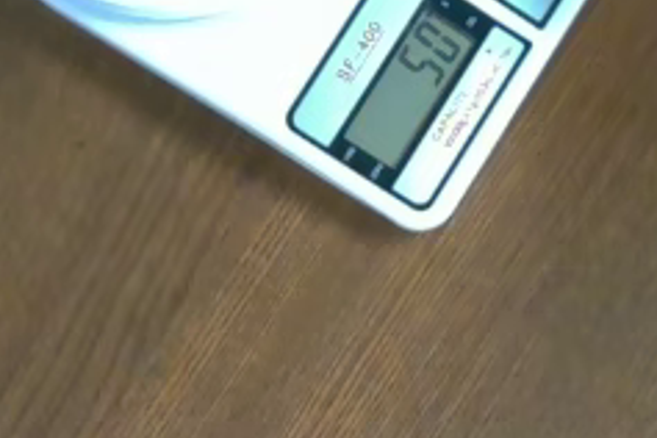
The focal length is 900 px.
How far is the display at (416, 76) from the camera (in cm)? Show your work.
Real size ~ 5.2 cm
Edge pixels: (366, 155), (450, 24)
Apparent size = sqrt((450 - 366)**2 + (155 - 24)**2) = 156 px
Distance from the camera = focal length * real size / apparent size = 900 * 5.2 / 156 = 30.0 cm
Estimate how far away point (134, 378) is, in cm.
30.9
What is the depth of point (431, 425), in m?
0.305
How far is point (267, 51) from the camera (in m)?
0.293
